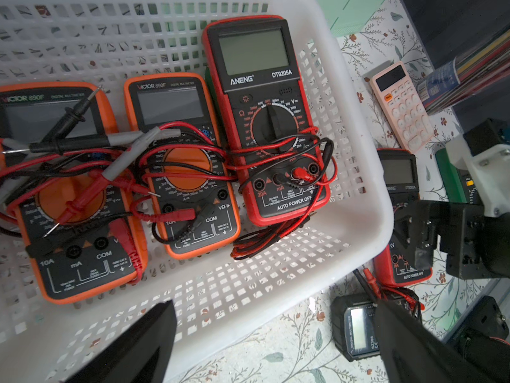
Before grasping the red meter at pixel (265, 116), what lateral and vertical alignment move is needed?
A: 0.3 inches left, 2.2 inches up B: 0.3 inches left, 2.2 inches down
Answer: A
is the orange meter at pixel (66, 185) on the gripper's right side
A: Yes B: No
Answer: B
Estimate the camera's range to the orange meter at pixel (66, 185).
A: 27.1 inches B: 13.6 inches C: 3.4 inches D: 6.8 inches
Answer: D
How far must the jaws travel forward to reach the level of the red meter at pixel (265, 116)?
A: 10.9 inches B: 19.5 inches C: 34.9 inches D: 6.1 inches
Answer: D
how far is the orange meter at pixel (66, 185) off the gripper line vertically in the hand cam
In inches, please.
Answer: 0.5 inches up
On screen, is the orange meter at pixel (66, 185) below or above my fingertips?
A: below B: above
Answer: B
